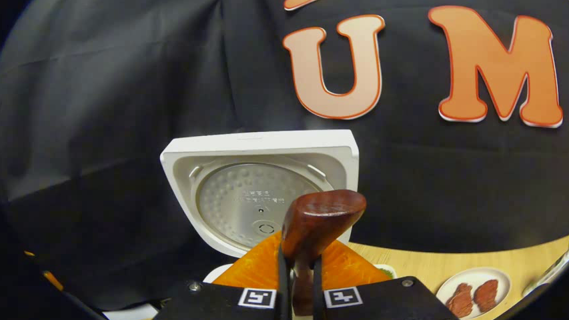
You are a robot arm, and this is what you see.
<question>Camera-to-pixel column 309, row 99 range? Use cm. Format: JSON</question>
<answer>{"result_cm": 57.1}</answer>
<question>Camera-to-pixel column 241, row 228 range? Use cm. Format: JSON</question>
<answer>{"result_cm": 25.7}</answer>
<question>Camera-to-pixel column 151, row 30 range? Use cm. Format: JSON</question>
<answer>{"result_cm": 52.2}</answer>
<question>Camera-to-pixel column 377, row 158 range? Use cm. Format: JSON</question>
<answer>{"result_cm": 49.7}</answer>
